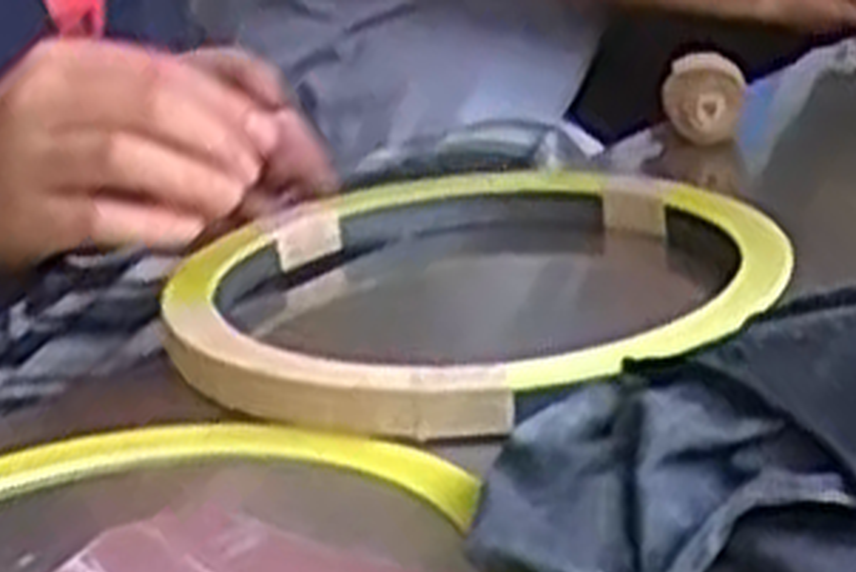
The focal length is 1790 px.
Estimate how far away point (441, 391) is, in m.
0.650
